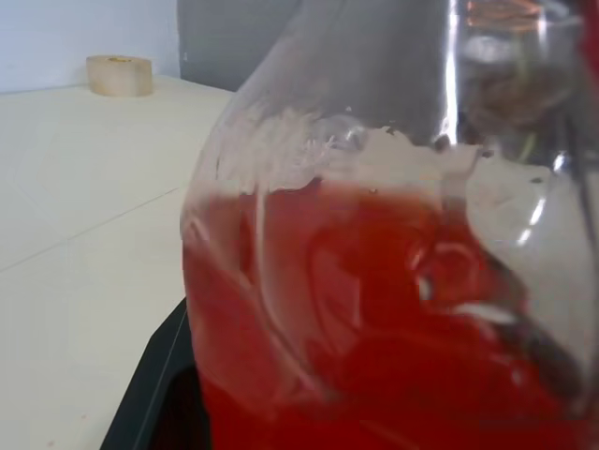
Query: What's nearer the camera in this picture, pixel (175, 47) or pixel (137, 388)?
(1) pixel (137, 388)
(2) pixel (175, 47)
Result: (1) pixel (137, 388)
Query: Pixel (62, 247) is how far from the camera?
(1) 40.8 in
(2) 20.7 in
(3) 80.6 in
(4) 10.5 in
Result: (4) 10.5 in
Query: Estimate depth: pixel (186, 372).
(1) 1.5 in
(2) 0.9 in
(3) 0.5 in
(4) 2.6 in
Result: (4) 2.6 in
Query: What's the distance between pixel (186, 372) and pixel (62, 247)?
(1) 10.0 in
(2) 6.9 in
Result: (1) 10.0 in
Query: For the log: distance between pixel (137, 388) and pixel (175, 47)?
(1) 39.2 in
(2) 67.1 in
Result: (1) 39.2 in
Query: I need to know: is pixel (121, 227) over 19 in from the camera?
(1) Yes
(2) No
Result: (2) No
